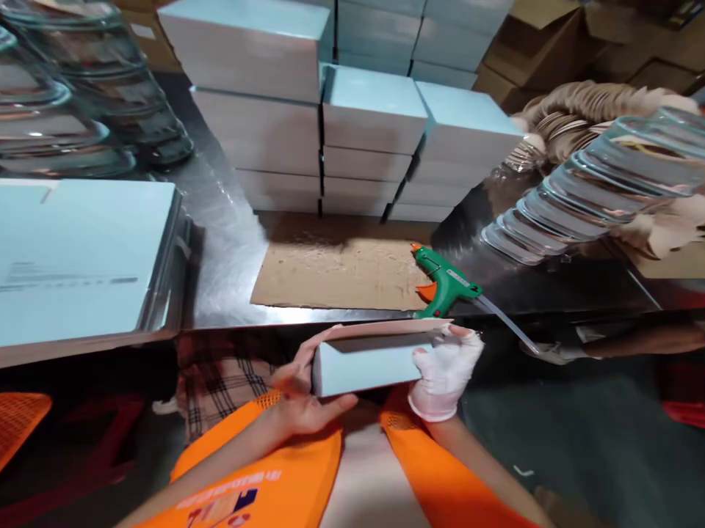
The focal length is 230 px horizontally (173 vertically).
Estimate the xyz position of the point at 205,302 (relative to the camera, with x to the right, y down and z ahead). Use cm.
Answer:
(-23.7, 8.4, 40.3)

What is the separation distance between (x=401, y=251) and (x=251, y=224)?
31.9 centimetres

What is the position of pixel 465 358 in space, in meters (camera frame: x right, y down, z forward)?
(0.128, 0.141, 0.250)

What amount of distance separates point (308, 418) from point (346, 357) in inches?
3.52

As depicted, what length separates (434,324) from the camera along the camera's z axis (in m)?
0.282

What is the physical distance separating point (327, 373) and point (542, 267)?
0.561 meters

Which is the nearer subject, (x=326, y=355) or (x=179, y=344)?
(x=326, y=355)

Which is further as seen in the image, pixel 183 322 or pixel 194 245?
pixel 194 245

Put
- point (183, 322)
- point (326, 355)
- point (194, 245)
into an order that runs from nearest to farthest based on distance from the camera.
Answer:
1. point (326, 355)
2. point (183, 322)
3. point (194, 245)

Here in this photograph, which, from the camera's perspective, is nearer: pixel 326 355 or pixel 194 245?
pixel 326 355

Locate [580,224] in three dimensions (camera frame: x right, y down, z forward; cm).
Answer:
(41.1, -9.5, 38.3)

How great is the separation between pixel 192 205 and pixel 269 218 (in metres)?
0.175

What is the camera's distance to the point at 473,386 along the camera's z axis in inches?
44.35

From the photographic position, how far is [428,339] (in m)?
0.292

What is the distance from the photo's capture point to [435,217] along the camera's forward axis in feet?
1.730

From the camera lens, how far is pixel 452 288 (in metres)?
0.413

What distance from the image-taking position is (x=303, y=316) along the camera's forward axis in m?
0.394

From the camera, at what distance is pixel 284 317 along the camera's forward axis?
0.392 meters

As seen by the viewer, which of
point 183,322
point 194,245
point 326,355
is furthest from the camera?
point 194,245

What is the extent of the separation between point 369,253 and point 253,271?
0.219 metres

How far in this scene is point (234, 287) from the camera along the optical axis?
16.53 inches

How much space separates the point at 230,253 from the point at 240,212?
13.9 centimetres

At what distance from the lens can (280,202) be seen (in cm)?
49.0
